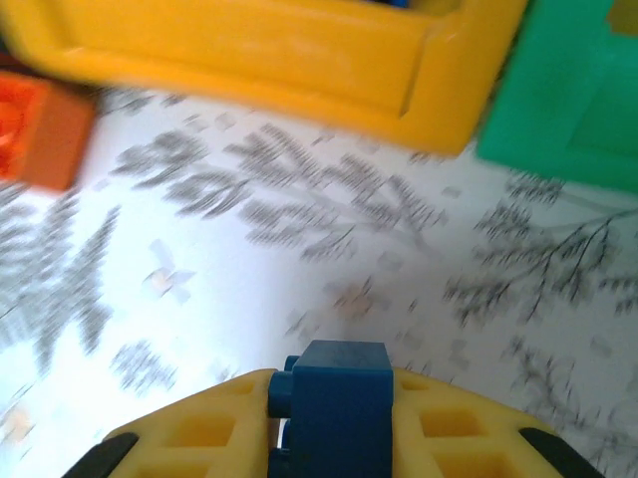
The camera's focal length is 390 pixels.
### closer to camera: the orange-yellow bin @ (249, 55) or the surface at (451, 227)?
the orange-yellow bin @ (249, 55)

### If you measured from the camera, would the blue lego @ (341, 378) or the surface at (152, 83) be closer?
the blue lego @ (341, 378)

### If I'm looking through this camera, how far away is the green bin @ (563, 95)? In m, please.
about 0.068 m

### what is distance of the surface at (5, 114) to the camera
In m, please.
about 0.118 m

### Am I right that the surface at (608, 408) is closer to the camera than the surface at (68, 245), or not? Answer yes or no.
yes

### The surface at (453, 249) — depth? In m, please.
about 0.114 m

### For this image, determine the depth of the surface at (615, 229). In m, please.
about 0.107 m

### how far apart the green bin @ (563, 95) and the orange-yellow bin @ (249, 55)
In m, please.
about 0.064 m

